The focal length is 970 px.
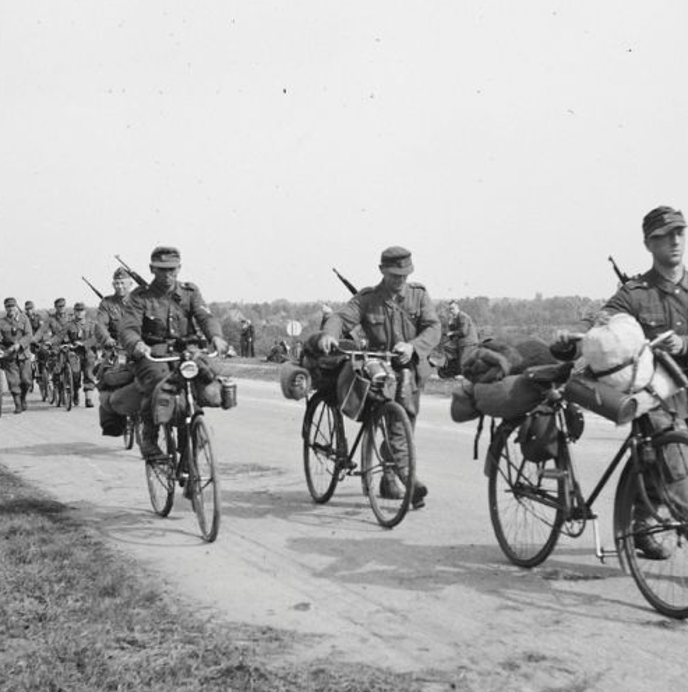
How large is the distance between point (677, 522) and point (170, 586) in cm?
286

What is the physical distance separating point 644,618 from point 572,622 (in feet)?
1.20

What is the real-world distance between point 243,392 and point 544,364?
56.5ft

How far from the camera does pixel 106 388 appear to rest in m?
8.79

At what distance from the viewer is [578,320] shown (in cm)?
654

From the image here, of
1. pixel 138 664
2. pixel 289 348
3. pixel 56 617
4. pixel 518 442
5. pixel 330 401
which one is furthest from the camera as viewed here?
pixel 289 348

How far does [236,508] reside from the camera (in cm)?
820

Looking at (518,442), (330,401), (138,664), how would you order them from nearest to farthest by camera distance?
1. (138,664)
2. (518,442)
3. (330,401)

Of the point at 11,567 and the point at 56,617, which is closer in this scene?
the point at 56,617

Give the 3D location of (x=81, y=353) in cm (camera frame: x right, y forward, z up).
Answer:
(-516, 1910, -16)

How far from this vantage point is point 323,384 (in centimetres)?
803

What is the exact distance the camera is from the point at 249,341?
4496cm

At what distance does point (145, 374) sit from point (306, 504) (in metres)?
1.76

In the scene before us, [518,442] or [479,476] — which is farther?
[479,476]

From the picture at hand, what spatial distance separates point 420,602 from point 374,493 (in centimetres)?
254

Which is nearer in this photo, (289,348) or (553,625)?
(553,625)

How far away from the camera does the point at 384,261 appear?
7913 mm

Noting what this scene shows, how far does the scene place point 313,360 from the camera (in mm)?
7964

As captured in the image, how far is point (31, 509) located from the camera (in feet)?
26.7

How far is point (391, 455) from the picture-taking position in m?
7.35

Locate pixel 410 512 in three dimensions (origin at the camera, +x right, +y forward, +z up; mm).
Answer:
(529, 7609, -1318)

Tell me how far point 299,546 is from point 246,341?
3850cm

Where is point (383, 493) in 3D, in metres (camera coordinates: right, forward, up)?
(0.30, 7.42, -1.13)
